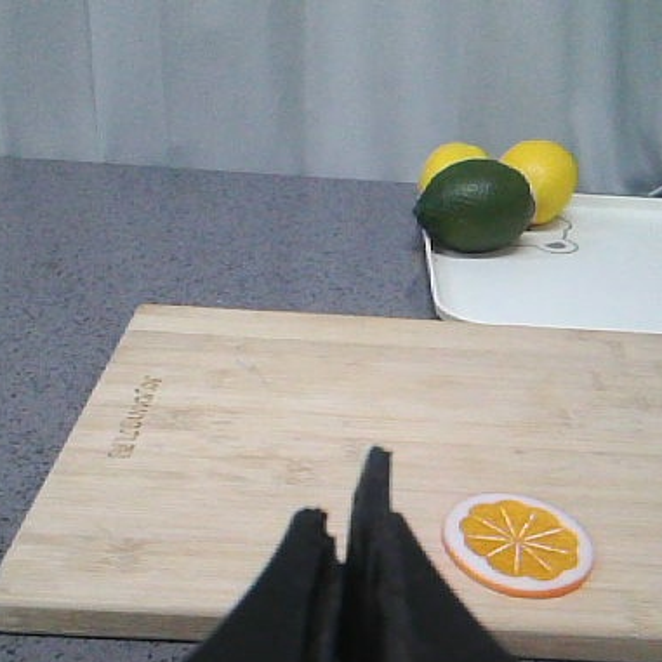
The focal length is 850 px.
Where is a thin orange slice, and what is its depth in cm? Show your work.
Location: (513, 542)
Edges: (445, 521), (590, 569)
Apparent span = √((590 − 445)² + (569 − 521)²) = 153 px
True span ≈ 5.8 cm
Distance from the camera = focal length × true span ÷ apparent span = 850 × 5.8 ÷ 153 = 32.2 cm
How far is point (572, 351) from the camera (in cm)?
48.3
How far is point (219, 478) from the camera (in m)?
0.364
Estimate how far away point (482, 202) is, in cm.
60.5
